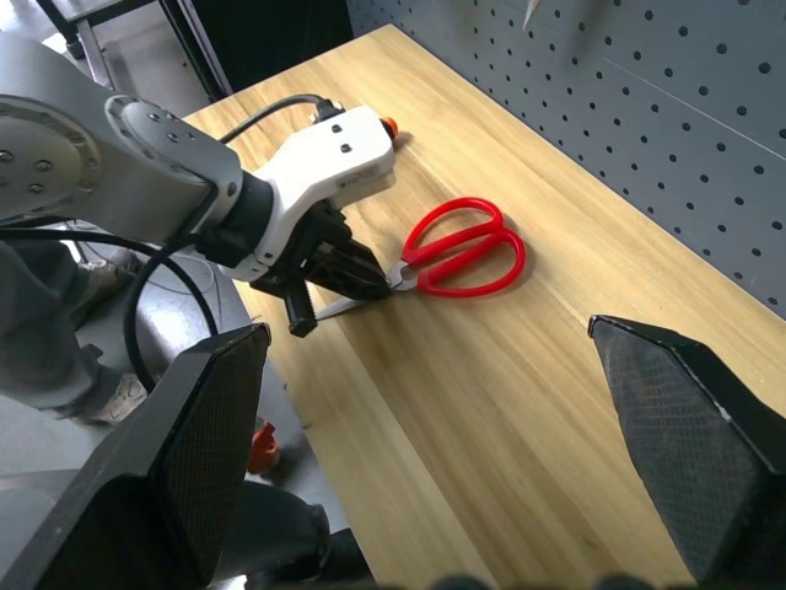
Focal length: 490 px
the scissors_width (cm)	9.1
